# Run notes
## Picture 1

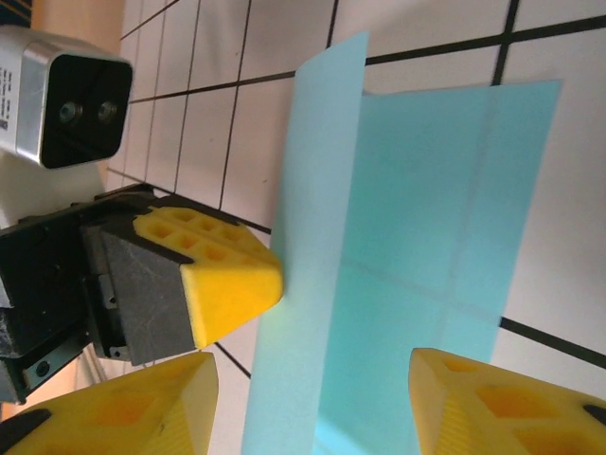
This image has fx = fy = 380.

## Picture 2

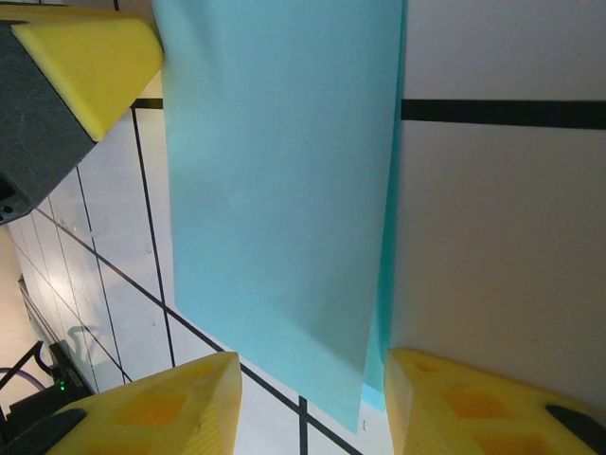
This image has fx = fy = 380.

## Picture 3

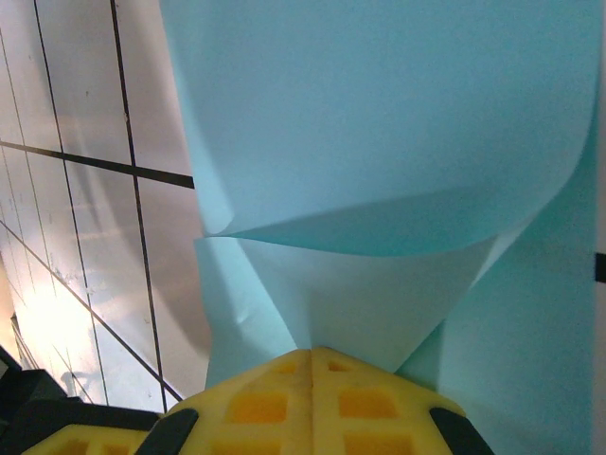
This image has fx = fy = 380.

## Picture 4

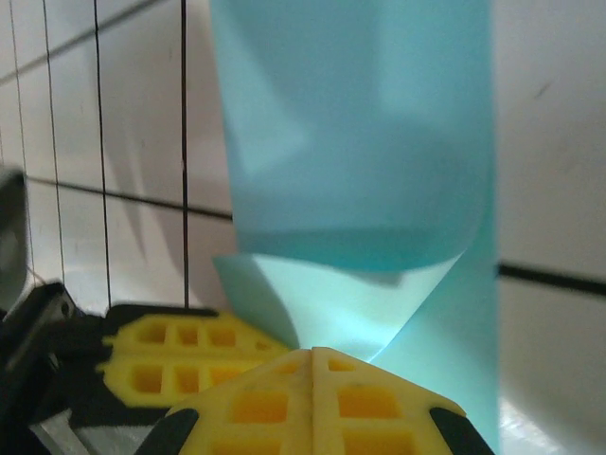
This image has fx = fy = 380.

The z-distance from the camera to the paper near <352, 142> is 11 cm.
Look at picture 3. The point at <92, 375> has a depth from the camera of 28 cm.
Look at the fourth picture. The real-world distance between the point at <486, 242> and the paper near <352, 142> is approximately 5 cm.
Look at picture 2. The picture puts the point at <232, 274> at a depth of 14 cm.
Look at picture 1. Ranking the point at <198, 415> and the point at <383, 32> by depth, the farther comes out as the point at <383, 32>.
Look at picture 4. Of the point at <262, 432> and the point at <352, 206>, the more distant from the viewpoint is the point at <352, 206>.
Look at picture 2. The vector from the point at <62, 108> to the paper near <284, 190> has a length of 7 cm.
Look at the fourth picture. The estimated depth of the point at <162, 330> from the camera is 13 cm.
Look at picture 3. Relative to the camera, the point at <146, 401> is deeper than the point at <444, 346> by 13 cm.
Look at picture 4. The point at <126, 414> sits 10 cm from the camera.
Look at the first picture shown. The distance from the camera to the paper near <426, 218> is 16 cm.
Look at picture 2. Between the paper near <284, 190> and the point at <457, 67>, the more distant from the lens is the paper near <284, 190>.
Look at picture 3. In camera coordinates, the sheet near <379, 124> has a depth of 7 cm.
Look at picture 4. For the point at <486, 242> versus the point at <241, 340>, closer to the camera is the point at <486, 242>.
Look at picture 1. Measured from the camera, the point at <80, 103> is 14 cm away.
